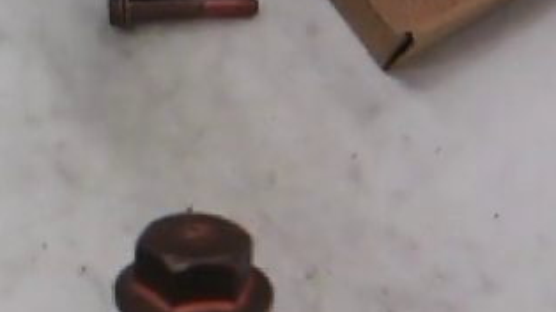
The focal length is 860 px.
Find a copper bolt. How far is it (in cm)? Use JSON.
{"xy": [128, 11], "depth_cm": 41.6}
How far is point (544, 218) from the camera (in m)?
0.403
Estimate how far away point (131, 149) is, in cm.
40.8
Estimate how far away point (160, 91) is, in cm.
41.8
